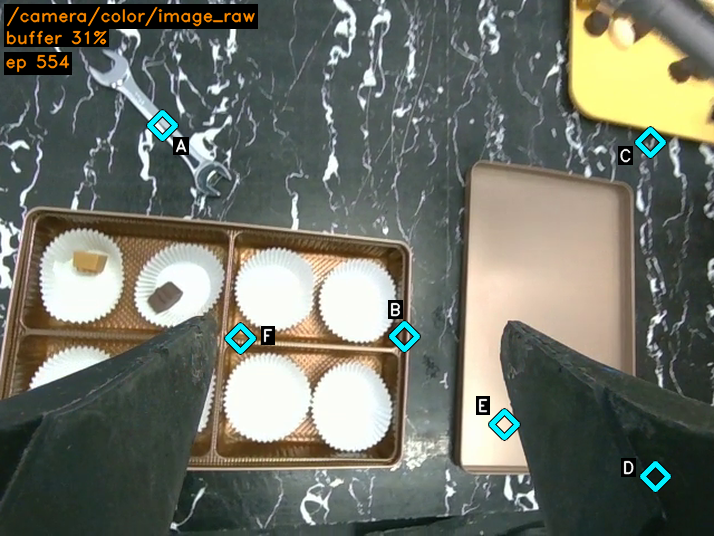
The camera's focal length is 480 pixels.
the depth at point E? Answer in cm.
Its depth is about 49.3 centimetres.
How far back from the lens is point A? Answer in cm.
Estimated at 46.4 centimetres.
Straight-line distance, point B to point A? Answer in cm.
About 30.4 centimetres, straight-line.
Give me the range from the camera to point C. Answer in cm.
58.0 centimetres.
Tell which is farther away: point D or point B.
Point B lies farther out.
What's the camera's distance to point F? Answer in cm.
Its depth is about 42.8 centimetres.
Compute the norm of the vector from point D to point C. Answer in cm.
Somewhere around 62.7 centimetres.
